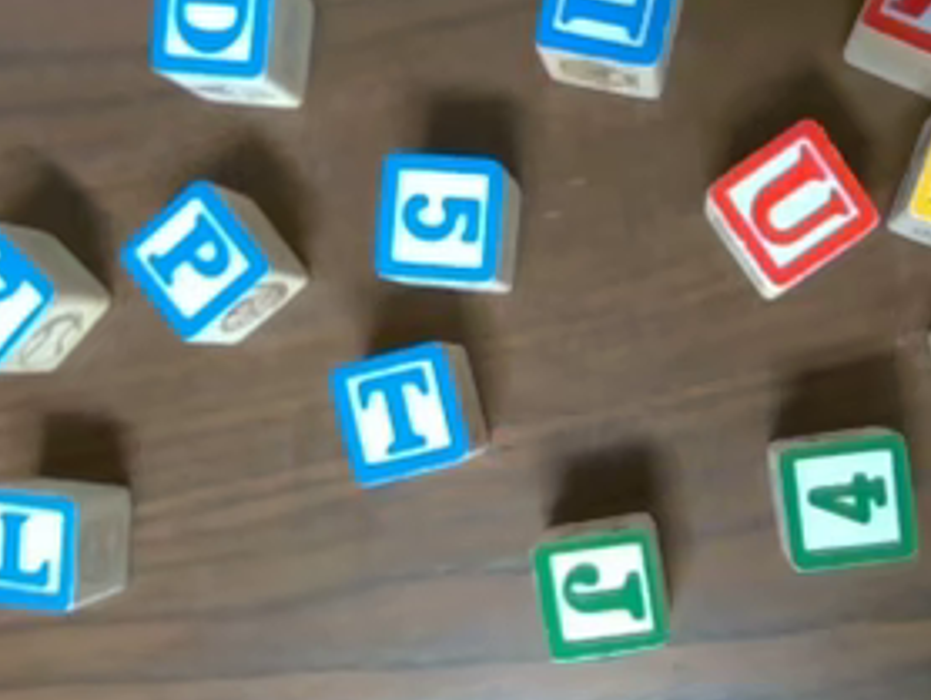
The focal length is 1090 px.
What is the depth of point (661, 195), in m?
0.287
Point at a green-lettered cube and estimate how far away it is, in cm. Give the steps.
Pixel: (842, 477)
Edges: (835, 432), (852, 565)
Span in pixels = sqrt((852 - 835)**2 + (565 - 432)**2) = 134 px
Actual span ~ 3.2 cm
Distance from the camera = focal length * actual span / span in pixels = 1090 * 3.2 / 134 = 26.0 cm
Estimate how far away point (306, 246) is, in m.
0.300
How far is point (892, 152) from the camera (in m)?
0.280
